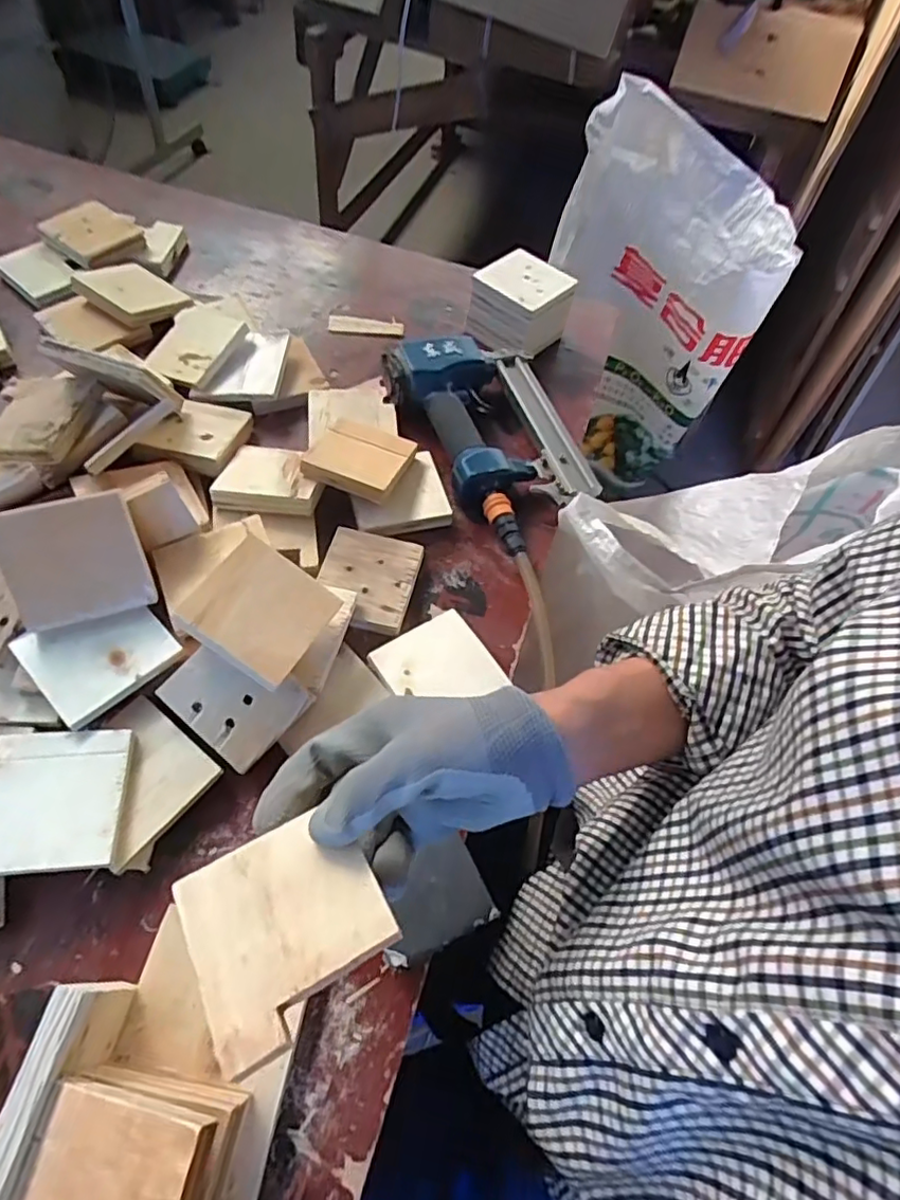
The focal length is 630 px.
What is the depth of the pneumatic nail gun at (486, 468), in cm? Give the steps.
Endpoints: (397, 343), (525, 554)
True size ~ 25.9 cm
Size in pixels = sqrt((525 - 397)**2 + (554 - 343)**2) = 247 px
Distance = focal length * true size / size in pixels = 630 * 25.9 / 247 = 66.1 cm
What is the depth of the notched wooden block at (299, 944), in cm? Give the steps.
Endpoints: (197, 986), (380, 886)
True size ~ 9.6 cm
Size in pixels = sqrt((380 - 197)**2 + (986 - 886)**2) = 209 px
Distance = focal length * true size / size in pixels = 630 * 9.6 / 209 = 28.9 cm
